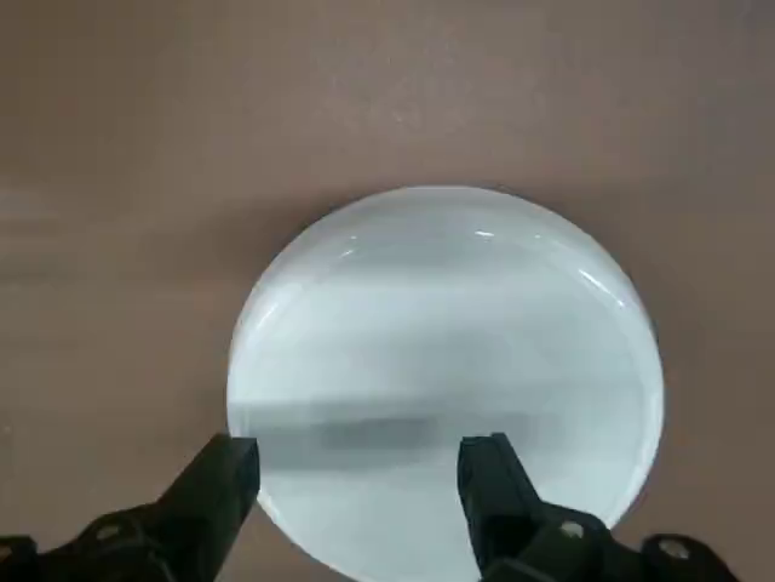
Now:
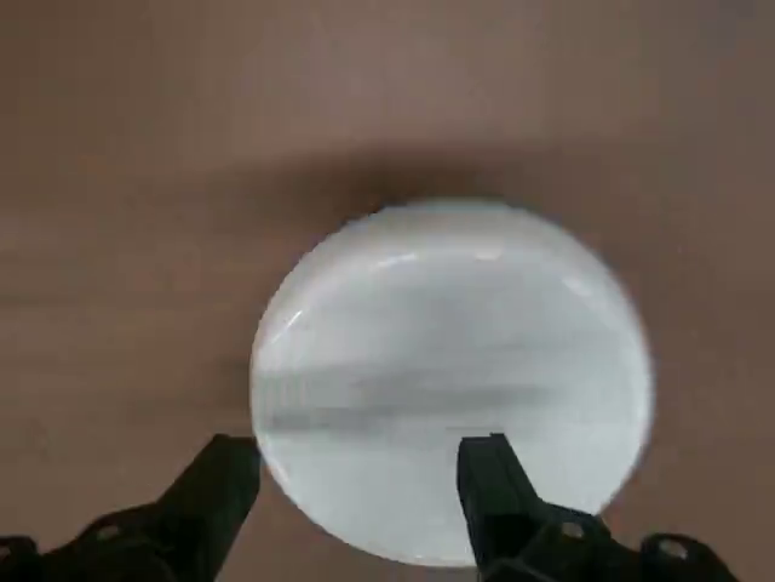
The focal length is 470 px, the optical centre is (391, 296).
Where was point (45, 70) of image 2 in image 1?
[35, 37]
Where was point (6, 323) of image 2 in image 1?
out of view
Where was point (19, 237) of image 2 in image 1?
out of view
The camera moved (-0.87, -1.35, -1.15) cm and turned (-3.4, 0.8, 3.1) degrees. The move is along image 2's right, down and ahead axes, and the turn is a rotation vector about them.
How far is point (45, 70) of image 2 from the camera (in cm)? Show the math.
Match in image 1: (35, 37)
Lens distortion: small
Without the rotation = (35, 37) rotated by (3.4, -0.8, -3.1) degrees = (-3, 17)
Parallax in y = 17 − 70 = -53 px
Pixels from centre = 17 − 296 = -279 px
Depth = (focal length × move down − pixels from centre × move ahead) ÷ parallax = (470 × (-1.35) − (-279) × (-1.15)) ÷ (-53) = (-634.5 − 320.85) ÷ (-53) = -955.35 ÷ (-53) = 18.0 cm
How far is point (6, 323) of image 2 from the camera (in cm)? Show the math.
Match in image 1: out of view, so can't triangulate
Depth ≈ 21.7 cm
